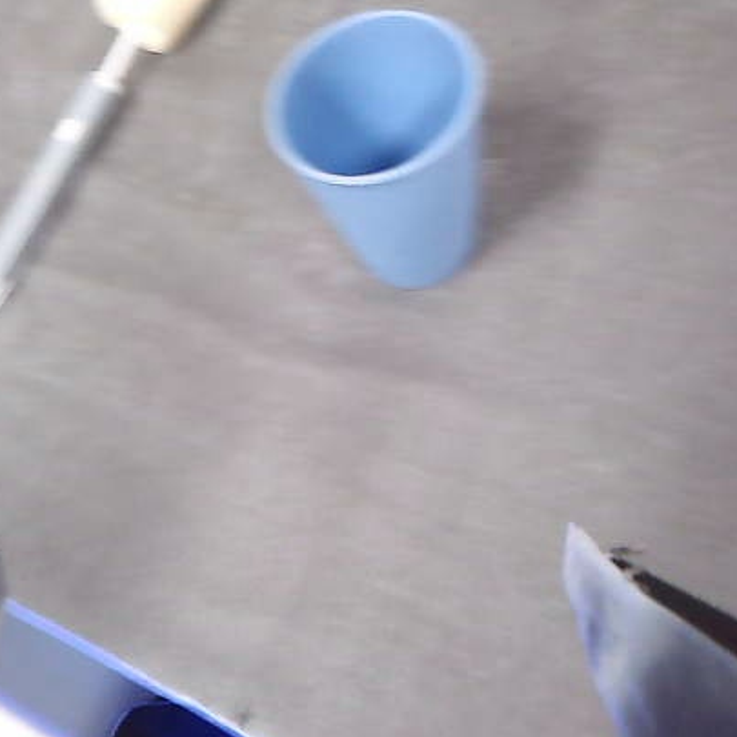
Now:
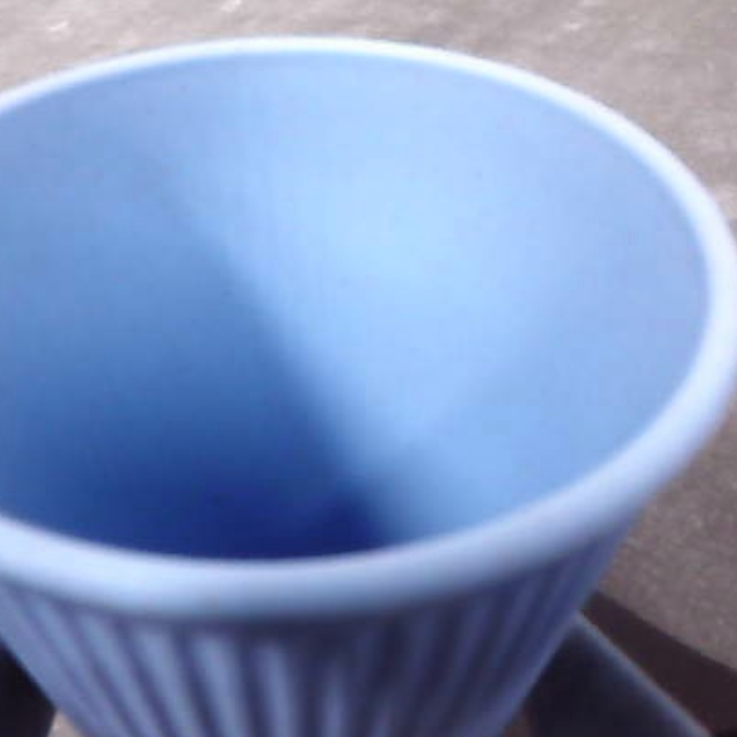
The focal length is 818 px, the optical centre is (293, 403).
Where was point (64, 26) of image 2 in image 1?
out of view
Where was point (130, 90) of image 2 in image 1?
[344, 35]
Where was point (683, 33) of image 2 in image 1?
out of view
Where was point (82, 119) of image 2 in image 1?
[332, 48]
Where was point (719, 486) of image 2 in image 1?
[563, 119]
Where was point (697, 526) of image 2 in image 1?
[553, 138]
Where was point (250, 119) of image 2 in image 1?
[379, 34]
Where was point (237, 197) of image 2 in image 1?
[375, 58]
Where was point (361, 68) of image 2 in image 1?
[414, 19]
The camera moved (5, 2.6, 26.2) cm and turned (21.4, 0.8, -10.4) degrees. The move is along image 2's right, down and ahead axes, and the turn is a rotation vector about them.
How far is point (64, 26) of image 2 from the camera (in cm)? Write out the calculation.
In image 1: out of view, so can't triangulate
Depth ≈ 44.0 cm
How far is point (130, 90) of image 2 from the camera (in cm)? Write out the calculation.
In image 1: (344, 35)
Lens distortion: small
Corrected for the turn = (344, 35) rotated by (-21.4, -0.8, 10.4) degrees = (362, 374)
Shift in y = 374 - 90 = 284 px
Pixels from centre = 374 - 403 = -29 px
Depth = (focal length * move down - pixels from centre * move ahead) / shift = (818 * 2.6 - (-29) * 26.2) / 284 = (2126.8 - (-759.8)) / 284 = 2886.6 / 284 = 10.2 cm
